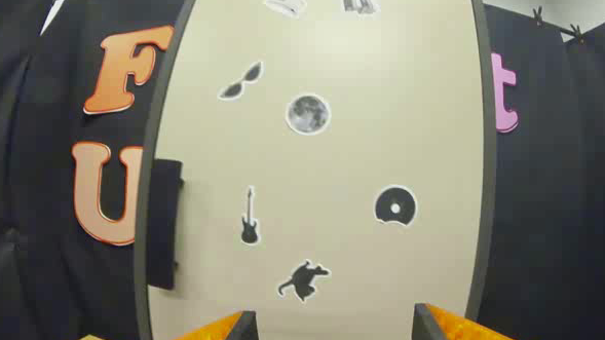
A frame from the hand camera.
<question>The tall cabinet near x=333, y=285 and point x=604, y=130: which is further from the camera?</question>
<answer>point x=604, y=130</answer>
<question>Point x=580, y=190 and the dark handle near x=165, y=222: which is further from the camera?</question>
<answer>point x=580, y=190</answer>
<question>Point x=176, y=326 and point x=562, y=162: which is further from the camera?</question>
<answer>point x=562, y=162</answer>
<question>Point x=575, y=3 and point x=79, y=58: which is further from the camera?</question>
<answer>point x=575, y=3</answer>
<question>Point x=340, y=104: more than 50 centimetres from the lens or not? True or false?</question>
<answer>false</answer>
<question>I'd like to know the distance between the tall cabinet near x=333, y=285 and the dark handle near x=165, y=222.</question>
<answer>around 18.1 centimetres</answer>
<question>How far is point x=562, y=162 from point x=604, y=130?</question>
<answer>around 29.4 centimetres</answer>
